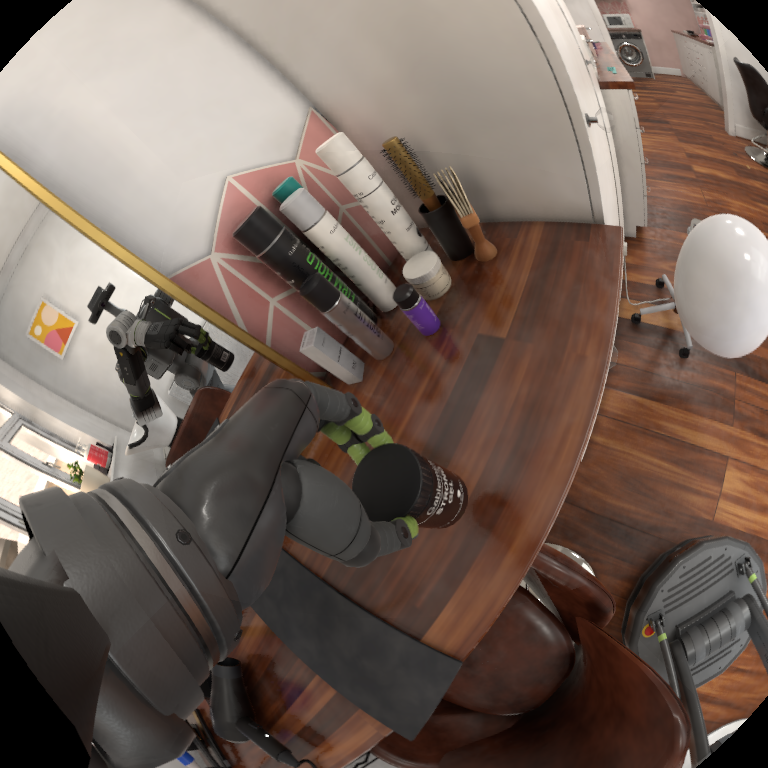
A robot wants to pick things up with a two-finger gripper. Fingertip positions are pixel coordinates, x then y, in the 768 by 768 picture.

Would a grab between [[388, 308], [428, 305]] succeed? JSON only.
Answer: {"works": false, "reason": "blocked"}

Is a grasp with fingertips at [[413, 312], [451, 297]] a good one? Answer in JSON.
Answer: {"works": false, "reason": "finger_hits_object"}

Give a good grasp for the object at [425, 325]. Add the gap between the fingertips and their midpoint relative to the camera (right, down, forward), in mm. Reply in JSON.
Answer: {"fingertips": [[398, 318], [429, 293]], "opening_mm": 56, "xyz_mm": [42, -109, 405]}

